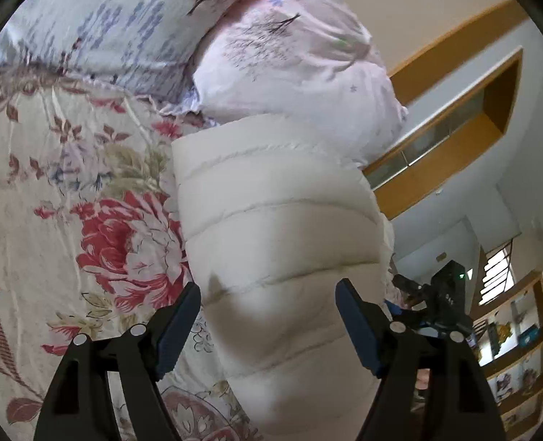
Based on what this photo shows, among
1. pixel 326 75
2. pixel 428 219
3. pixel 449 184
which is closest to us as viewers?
pixel 326 75

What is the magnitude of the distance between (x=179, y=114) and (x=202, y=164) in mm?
155

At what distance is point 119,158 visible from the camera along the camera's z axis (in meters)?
0.168

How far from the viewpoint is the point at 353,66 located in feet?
1.059

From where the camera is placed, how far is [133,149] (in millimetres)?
185

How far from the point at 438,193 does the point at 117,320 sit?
181.1 cm

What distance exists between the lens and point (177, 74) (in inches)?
9.14

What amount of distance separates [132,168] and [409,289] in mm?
368

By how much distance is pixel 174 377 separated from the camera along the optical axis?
11.0cm

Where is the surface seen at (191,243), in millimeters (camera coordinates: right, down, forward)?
(-61, 17, 159)

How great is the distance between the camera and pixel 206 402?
4.41 inches

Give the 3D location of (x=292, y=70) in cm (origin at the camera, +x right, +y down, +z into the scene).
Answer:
(3.2, -22.7, 27.8)

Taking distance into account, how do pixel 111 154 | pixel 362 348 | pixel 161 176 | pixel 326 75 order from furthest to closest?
pixel 326 75 → pixel 161 176 → pixel 111 154 → pixel 362 348

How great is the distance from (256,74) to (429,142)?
1420 millimetres

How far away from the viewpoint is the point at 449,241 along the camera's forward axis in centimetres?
200.4

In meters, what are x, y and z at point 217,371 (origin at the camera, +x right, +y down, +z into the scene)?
(-0.040, 0.112, 0.133)

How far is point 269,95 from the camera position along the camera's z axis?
0.289 metres

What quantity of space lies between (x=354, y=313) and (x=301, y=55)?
0.350 meters

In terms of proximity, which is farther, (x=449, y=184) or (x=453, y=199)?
(x=453, y=199)

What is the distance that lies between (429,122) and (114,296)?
0.986m

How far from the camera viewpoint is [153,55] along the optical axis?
184mm

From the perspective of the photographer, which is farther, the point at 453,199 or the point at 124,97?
the point at 453,199

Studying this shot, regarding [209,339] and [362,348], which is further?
[209,339]
